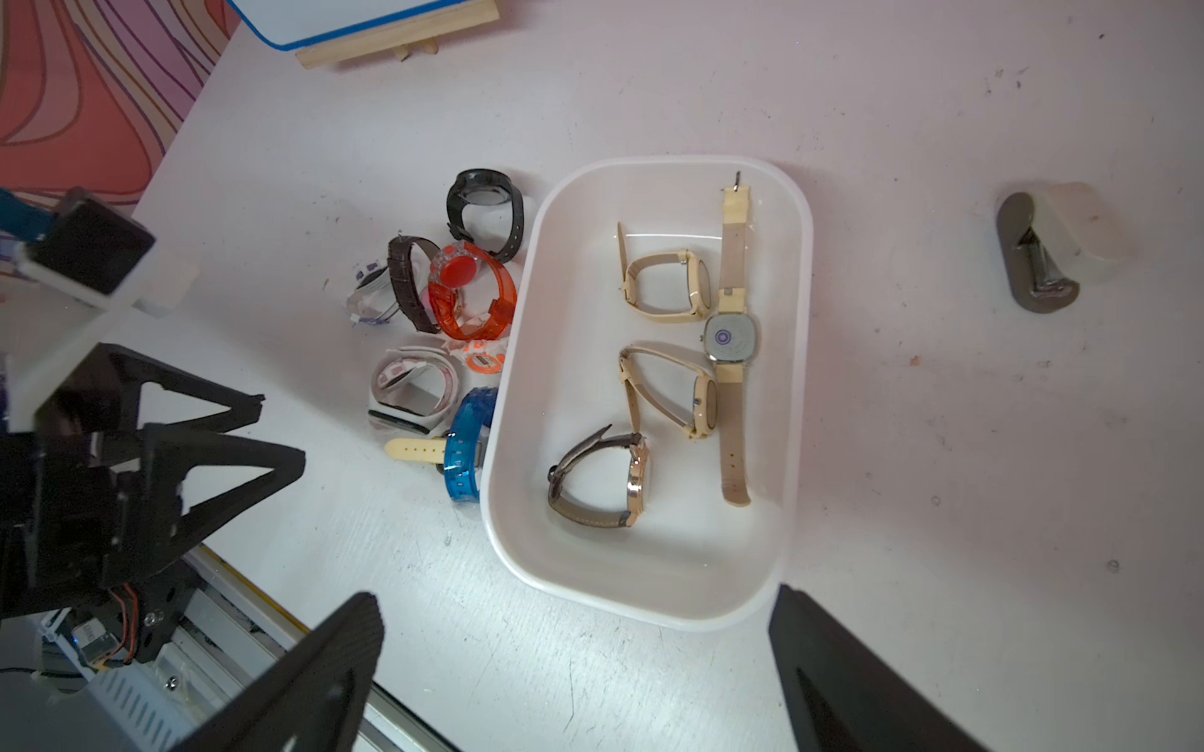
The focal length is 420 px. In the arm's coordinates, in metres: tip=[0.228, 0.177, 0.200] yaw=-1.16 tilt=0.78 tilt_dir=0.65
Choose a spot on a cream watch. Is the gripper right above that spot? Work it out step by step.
Cream watch: pixel (695, 285)
Spot straight below the gripper: (652, 548)
Offset right in the image ≈ 0.036 m
Offset up in the image ≈ 0.152 m
Image right, in the arm's axes = (cos(yaw), sin(yaw)) = (cos(-1.16), sin(-1.16)) = (0.399, -0.917)
Image up, in the arm's axes = (-sin(yaw), cos(yaw)) = (0.917, 0.399)
Move = offset right × image right + offset up × image up = 0.036 × (0.399, -0.917) + 0.152 × (0.917, 0.399) = (0.154, 0.028) m
Goal = tip + move = (0.228, 0.177) + (0.154, 0.028) = (0.382, 0.205) m
Length of the move = √(0.154² + 0.028²) = 0.157 m
Lined up (within 0.02 m)? 0.157 ≥ 0.02, so no
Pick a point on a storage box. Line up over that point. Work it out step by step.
Storage box: pixel (684, 566)
Spot straight below the gripper: (652, 548)
Offset right in the image ≈ 0.019 m
Offset up in the image ≈ -0.009 m
Image right, in the arm's axes = (cos(yaw), sin(yaw)) = (cos(-1.16), sin(-1.16)) = (0.399, -0.917)
Image up, in the arm's axes = (-sin(yaw), cos(yaw)) = (0.917, 0.399)
Move = offset right × image right + offset up × image up = 0.019 × (0.399, -0.917) + (-0.009) × (0.917, 0.399) = (-0.001, -0.021) m
Goal = tip + move = (0.228, 0.177) + (-0.001, -0.021) = (0.227, 0.156) m
Length of the move = √((-0.001)² + (-0.021)²) = 0.021 m
Already lined up (within 0.02 m)? 0.021 ≥ 0.02, so no
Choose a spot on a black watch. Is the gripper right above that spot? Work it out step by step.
Black watch: pixel (486, 196)
Spot straight below the gripper: (652, 548)
Offset right in the image ≈ -0.130 m
Offset up in the image ≈ 0.260 m
Image right, in the arm's axes = (cos(yaw), sin(yaw)) = (cos(-1.16), sin(-1.16)) = (0.399, -0.917)
Image up, in the arm's axes = (-sin(yaw), cos(yaw)) = (0.917, 0.399)
Move = offset right × image right + offset up × image up = -0.130 × (0.399, -0.917) + 0.260 × (0.917, 0.399) = (0.187, 0.223) m
Goal = tip + move = (0.228, 0.177) + (0.187, 0.223) = (0.415, 0.400) m
Length of the move = √(0.187² + 0.223²) = 0.291 m
Lined up (within 0.02 m)? 0.291 ≥ 0.02, so no
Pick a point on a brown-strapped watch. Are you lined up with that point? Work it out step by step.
Brown-strapped watch: pixel (408, 279)
Spot straight below the gripper: (652, 548)
Offset right in the image ≈ -0.166 m
Offset up in the image ≈ 0.169 m
Image right, in the arm's axes = (cos(yaw), sin(yaw)) = (cos(-1.16), sin(-1.16)) = (0.399, -0.917)
Image up, in the arm's axes = (-sin(yaw), cos(yaw)) = (0.917, 0.399)
Move = offset right × image right + offset up × image up = -0.166 × (0.399, -0.917) + 0.169 × (0.917, 0.399) = (0.089, 0.220) m
Goal = tip + move = (0.228, 0.177) + (0.089, 0.220) = (0.317, 0.397) m
Length of the move = √(0.089² + 0.220²) = 0.237 m
Lined up (within 0.02 m)? 0.237 ≥ 0.02, so no
